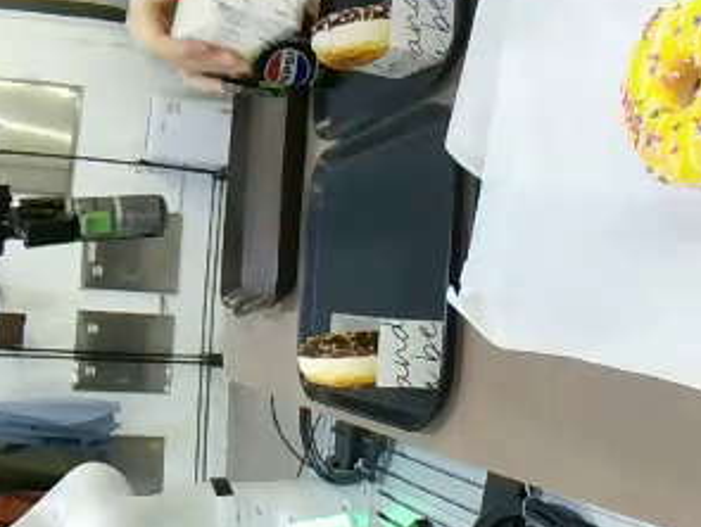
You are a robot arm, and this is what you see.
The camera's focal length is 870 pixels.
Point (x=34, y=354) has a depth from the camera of 4.011 metres.
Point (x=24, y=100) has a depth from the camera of 3.997 metres.
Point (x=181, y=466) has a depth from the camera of 4.243 metres.
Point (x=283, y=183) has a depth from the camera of 1.012 metres.
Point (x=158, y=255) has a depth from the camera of 4.199 metres.
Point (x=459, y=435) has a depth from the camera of 0.635 metres.
